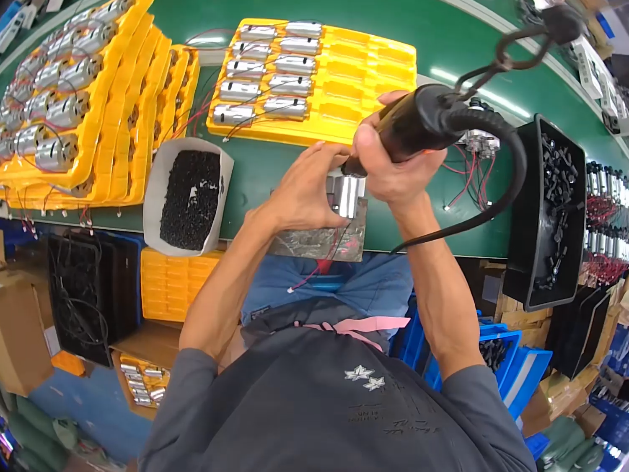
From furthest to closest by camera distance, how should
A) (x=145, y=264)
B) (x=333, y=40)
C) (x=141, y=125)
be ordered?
1. (x=145, y=264)
2. (x=333, y=40)
3. (x=141, y=125)

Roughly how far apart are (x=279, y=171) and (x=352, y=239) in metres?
0.154

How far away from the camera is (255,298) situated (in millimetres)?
520

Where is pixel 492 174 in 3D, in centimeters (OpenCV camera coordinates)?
(35.6, -12.5, 41.4)

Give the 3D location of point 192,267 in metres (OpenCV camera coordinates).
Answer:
(-0.395, 0.102, 0.760)

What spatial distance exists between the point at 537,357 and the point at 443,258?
1.209m

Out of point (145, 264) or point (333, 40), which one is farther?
point (145, 264)

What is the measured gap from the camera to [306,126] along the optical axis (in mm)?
355

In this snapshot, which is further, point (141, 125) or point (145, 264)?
point (145, 264)

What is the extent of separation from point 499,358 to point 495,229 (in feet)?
1.761

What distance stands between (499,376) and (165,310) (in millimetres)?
1174

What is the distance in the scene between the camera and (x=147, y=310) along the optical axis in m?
0.711

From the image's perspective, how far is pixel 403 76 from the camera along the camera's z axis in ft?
1.211

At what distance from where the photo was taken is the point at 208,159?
342 millimetres

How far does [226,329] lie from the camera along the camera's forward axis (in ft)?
1.047

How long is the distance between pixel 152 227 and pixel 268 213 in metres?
0.174

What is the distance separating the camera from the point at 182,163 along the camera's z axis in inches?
13.40

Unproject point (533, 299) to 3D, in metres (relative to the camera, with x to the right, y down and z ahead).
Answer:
(0.550, 0.162, 0.457)

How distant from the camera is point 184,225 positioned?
348mm

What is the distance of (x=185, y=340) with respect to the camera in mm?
298

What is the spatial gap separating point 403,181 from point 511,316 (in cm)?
97.0

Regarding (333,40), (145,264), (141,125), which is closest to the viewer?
(141,125)
